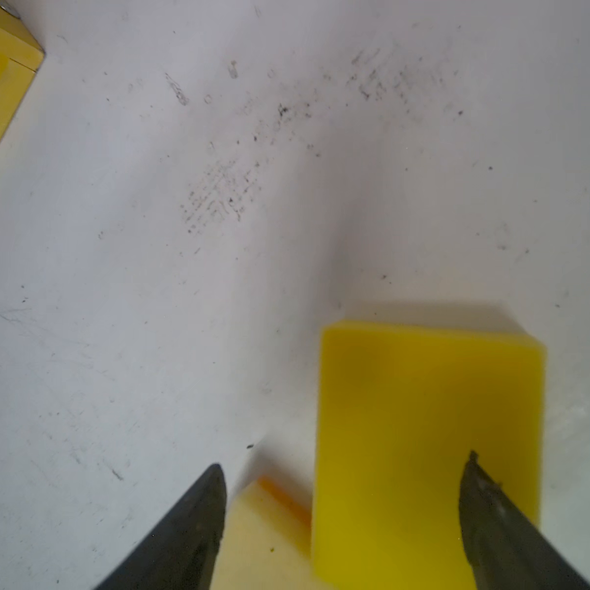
Which piece, right or left, would the yellow sponge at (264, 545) land in if the picture were sliced top to bottom at a point between the smooth bright-yellow block at (425, 396) and the yellow sponge?
left
Which way, right or left in the camera view, would the yellow sponge need to slide to close the horizontal gap with the smooth bright-yellow block at (425, 396)?
right
Rejecting the object shown higher in the frame, which of the smooth bright-yellow block at (425, 396) or the yellow sponge would be chosen?
the yellow sponge
